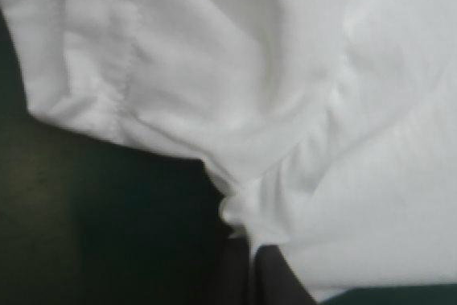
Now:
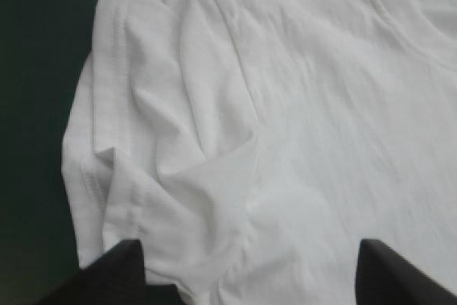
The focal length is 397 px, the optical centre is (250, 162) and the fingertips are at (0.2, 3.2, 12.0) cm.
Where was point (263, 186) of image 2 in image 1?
out of view
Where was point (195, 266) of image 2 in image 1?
[240, 134]
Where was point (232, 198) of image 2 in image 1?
[318, 4]
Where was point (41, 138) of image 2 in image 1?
out of view
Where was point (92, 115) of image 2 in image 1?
out of view
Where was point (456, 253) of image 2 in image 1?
out of view
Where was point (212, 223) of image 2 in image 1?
[275, 55]
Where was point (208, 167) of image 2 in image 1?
out of view
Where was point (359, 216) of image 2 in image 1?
out of view
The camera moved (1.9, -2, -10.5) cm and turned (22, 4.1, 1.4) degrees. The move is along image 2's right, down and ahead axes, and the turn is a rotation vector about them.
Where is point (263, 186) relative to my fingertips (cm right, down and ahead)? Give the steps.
Match in image 1: out of view, so can't triangulate
Estimated depth ≈ 23.2 cm
Right of the camera = (x - centre x) × depth / focal length = (263 - 250) × 23.2 / 397 = 0.8 cm
Down from the camera = (y - centre y) × depth / focal length = (186 - 162) × 23.2 / 397 = 1.4 cm
From the fingertips = (right, down, depth) - fingertips = (0.8, 1.4, 23.2) - (0.2, 3.2, 12.0) = (0.6, -1.8, 11.2) cm
Between the fingers? no
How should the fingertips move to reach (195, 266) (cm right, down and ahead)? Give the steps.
Match in image 1: (240, 134)
Lens distortion: small
Corrected for the turn = (240, 134) rotated by (-22, -4.1, -1.4) degrees = (211, 292)
Parallax in y = 292 - 266 = 26 px
Pixels from centre = 292 - 162 = 130 px
Depth = (focal length × move down - pixels from centre × move ahead) / parallax = (397 × (-2) - 130 × (-10.5)) / 26 = (-794 - (-1365)) / 26 = 571 / 26 = 22.0 cm
Right of the camera = (x - centre x) × depth / focal length = (195 - 250) × 22.0 / 397 = -3.0 cm
Down from the camera = (y - centre y) × depth / focal length = (266 - 162) × 22.0 / 397 = 5.8 cm
From the fingertips = (right, down, depth) - fingertips = (-3.0, 5.8, 22.0) - (0.2, 3.2, 12.0) = (-3.2, 2.6, 10.0) cm
Between the fingers? no
